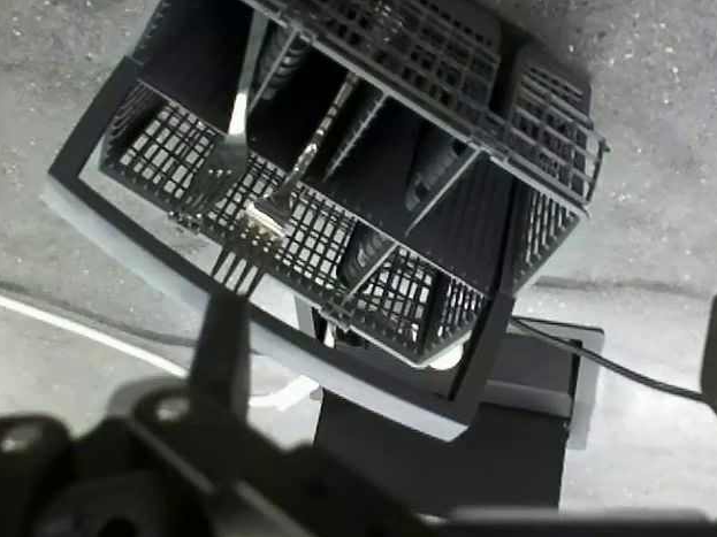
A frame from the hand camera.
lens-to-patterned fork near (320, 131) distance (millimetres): 419
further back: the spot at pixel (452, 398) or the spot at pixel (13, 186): spot at pixel (13, 186)
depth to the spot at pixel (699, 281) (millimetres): 553
